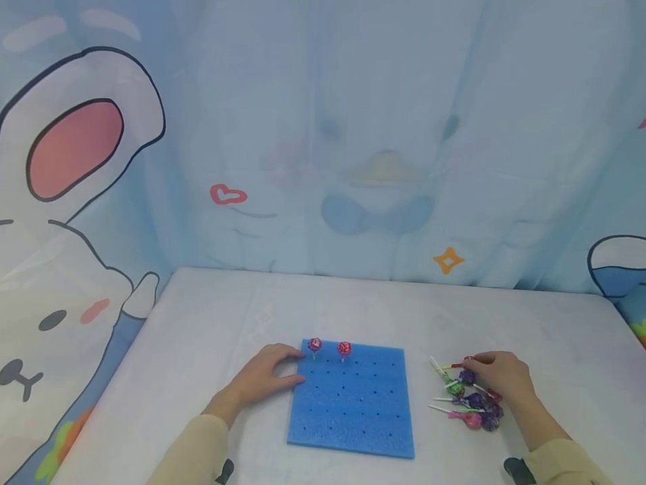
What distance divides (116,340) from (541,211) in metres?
0.821

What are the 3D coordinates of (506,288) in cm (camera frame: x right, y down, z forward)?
(42.0, 11.7, 79.0)

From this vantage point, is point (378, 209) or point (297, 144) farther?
point (378, 209)

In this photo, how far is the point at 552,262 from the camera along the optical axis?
724 mm

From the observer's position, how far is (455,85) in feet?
1.474

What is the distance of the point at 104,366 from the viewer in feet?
1.869

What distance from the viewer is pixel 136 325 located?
0.668 m

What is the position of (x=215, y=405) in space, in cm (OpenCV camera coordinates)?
(-15.8, 26.7, 47.7)

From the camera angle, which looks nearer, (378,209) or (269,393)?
(269,393)

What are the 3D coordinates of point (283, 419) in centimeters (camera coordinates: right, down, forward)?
(-6.7, 32.8, 54.7)

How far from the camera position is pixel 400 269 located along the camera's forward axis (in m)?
0.786

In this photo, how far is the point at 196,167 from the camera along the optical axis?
574 millimetres

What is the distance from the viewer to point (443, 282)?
805 millimetres

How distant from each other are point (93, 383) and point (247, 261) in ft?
1.297

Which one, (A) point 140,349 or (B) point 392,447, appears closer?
(B) point 392,447

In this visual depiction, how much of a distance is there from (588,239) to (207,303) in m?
0.793

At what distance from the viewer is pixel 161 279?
2.479ft

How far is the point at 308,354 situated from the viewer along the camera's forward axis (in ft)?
2.059

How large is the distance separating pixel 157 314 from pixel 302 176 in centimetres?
46.3

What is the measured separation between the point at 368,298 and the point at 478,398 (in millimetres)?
291

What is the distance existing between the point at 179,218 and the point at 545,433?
71.1 centimetres
